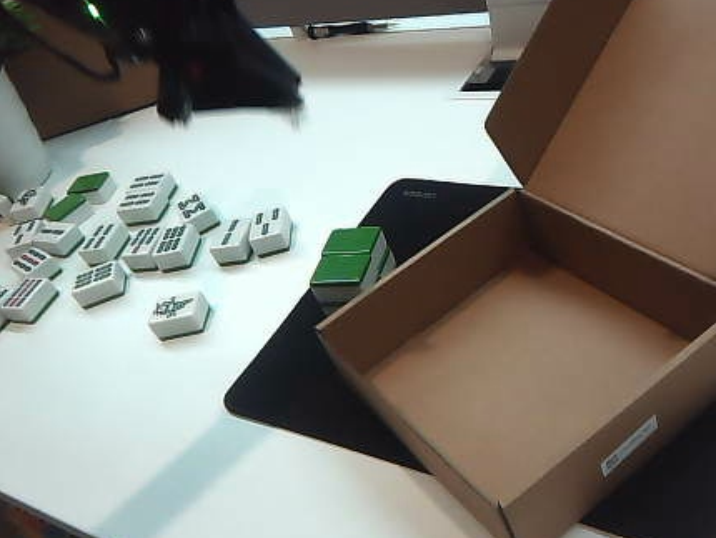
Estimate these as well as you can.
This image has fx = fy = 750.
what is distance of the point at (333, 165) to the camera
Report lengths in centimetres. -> Roughly 80.0 cm from the viewpoint.
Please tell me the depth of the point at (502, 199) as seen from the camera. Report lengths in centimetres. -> Somewhere near 55.1 cm.
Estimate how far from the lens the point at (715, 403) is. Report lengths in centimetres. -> Somewhere near 43.3 cm.
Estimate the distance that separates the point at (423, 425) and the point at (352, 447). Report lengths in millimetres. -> I get 52 mm.
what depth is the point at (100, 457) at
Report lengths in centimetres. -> 58.7 cm from the camera.
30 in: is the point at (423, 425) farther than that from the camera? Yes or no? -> No.
